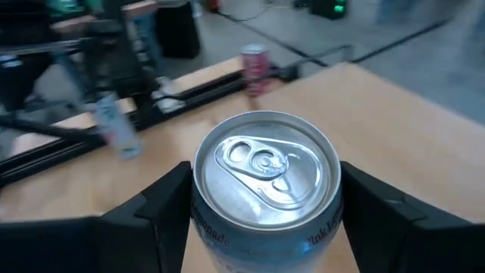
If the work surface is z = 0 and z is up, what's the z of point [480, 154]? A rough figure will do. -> Its height is 0 centimeters.
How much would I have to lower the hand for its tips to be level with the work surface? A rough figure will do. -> I'd estimate 14 centimeters.
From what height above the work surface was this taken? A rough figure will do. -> It's 23 centimeters up.
